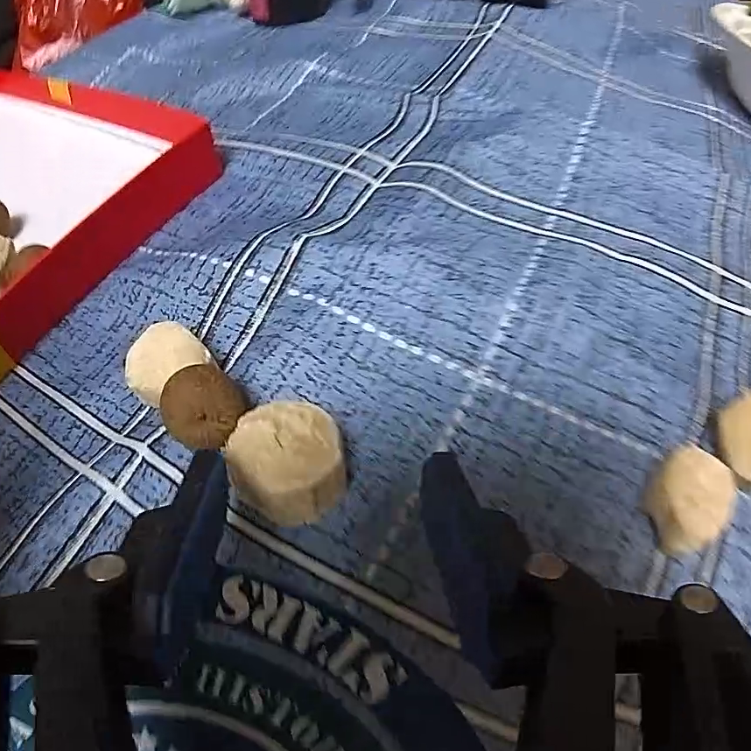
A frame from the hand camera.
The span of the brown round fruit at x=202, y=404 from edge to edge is 0.9 in.
